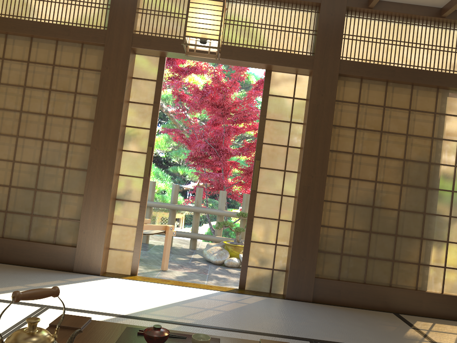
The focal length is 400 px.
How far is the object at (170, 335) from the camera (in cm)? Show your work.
Edge pixels: (137, 333), (186, 336)
Physical span ≈ 20.3 cm
Apparent span = √((186 - 137)² + (336 - 333)²) = 49 px
Depth = focal length · physical span / apparent span = 400 · 20.3 / 49 = 165.7 cm
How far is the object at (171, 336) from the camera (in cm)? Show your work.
Edge pixels: (137, 333), (186, 336)
Physical span ≈ 20.3 cm
Apparent span = √((186 - 137)² + (336 - 333)²) = 49 px
Depth = focal length · physical span / apparent span = 400 · 20.3 / 49 = 165.7 cm
